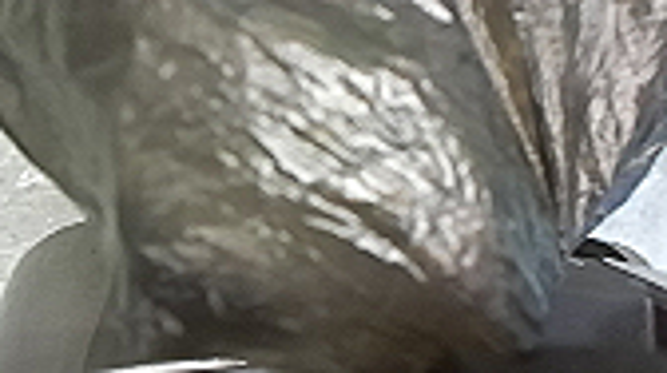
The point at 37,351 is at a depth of 20 cm.
